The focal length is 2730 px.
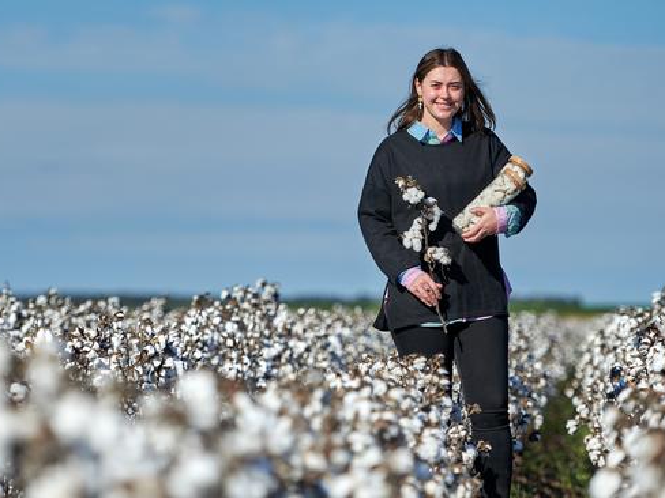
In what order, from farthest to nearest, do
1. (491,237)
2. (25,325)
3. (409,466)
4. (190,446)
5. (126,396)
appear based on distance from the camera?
(25,325)
(491,237)
(126,396)
(409,466)
(190,446)

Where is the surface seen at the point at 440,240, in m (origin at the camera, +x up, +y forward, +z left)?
(0.06, 18.08, -0.72)

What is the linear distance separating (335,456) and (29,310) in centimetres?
2551

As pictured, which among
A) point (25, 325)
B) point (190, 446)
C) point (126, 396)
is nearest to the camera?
point (190, 446)

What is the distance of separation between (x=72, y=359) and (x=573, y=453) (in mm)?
14302

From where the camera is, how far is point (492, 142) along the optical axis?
18601 mm

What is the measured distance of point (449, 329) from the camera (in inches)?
713

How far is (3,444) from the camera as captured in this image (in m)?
7.95

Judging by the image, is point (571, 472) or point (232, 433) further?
point (571, 472)

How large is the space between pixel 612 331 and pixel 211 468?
28180 millimetres

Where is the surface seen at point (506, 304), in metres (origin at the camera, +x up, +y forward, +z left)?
(-0.37, 18.18, -1.16)

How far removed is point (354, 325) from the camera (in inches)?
2039

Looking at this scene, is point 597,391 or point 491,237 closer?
point 491,237

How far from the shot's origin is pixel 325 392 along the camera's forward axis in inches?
438

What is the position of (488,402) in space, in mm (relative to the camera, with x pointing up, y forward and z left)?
(-992, 17663, -1009)

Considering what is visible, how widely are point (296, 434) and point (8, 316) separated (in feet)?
67.8

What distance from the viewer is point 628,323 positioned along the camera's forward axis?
28.9 meters

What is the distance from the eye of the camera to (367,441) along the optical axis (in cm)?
1074

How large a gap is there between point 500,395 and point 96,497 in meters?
10.3

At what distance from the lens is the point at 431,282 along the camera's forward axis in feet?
57.1

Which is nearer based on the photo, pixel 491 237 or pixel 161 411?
pixel 161 411

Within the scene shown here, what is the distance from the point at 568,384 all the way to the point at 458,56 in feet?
117

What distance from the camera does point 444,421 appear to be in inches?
634
